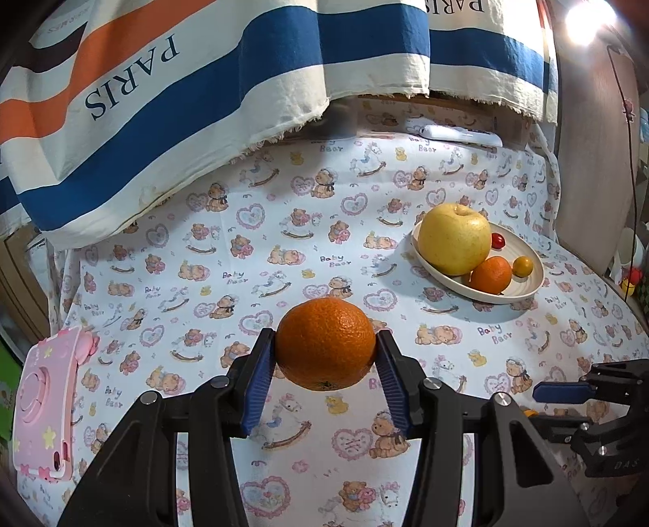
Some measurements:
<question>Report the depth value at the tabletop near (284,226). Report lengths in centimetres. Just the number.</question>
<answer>31.1</answer>
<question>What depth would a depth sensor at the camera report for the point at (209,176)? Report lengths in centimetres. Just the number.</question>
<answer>26.0</answer>
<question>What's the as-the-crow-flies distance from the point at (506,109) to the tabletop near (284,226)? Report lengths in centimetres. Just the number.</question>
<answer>45.2</answer>
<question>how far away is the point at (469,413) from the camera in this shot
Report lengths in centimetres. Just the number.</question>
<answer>6.3</answer>
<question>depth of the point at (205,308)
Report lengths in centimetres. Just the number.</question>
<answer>26.6</answer>
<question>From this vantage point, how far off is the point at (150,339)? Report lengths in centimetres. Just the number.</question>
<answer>22.9</answer>
